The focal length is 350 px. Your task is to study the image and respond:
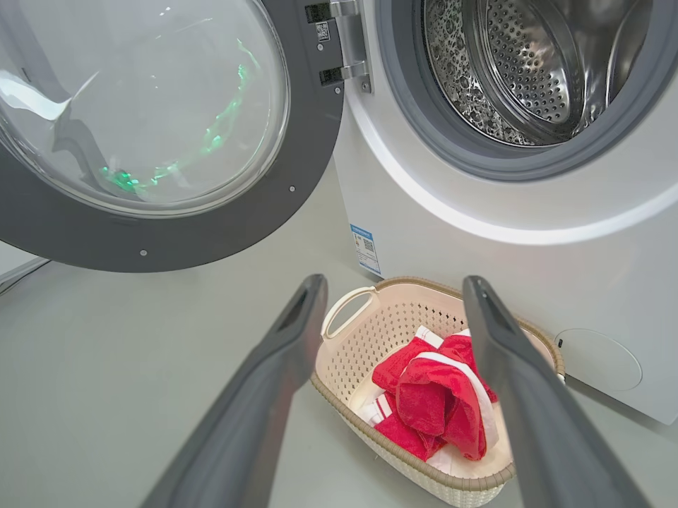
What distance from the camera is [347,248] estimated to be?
0.85 metres

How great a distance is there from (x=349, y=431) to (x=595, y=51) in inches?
28.55

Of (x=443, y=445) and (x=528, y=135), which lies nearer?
(x=443, y=445)

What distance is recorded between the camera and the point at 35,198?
362 millimetres

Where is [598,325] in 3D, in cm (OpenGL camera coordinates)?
(30.5, -8.5, -37.6)

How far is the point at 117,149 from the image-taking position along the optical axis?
0.36m

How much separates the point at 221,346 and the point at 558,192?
2.017 feet

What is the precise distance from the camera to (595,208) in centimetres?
32.6

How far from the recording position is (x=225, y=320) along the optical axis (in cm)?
73.6

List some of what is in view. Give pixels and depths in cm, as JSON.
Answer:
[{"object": "basket", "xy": [352, 353], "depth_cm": 50.9}, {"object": "clothes", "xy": [437, 401], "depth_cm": 37.9}]

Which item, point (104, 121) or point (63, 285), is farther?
point (63, 285)

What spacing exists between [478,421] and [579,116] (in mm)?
580

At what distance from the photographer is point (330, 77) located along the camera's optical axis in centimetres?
44.5

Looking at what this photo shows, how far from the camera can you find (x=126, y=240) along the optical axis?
1.377 feet

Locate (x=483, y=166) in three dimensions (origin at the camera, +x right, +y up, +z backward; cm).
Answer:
(17.5, 10.7, -40.6)

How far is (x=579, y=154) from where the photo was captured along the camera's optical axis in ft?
1.02

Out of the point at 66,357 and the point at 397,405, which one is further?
the point at 66,357

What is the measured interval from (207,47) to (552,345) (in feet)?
1.60
